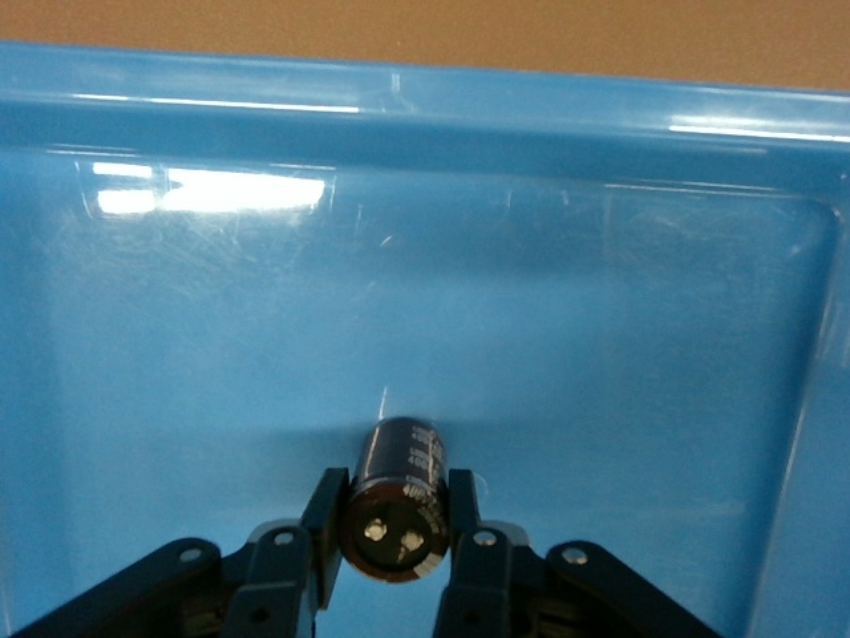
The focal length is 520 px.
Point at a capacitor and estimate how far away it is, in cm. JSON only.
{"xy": [393, 531], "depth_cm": 13.5}
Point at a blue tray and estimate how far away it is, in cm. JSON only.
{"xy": [589, 273], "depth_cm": 16.7}
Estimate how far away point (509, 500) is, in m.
0.185
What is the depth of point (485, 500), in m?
0.185
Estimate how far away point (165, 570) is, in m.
0.105
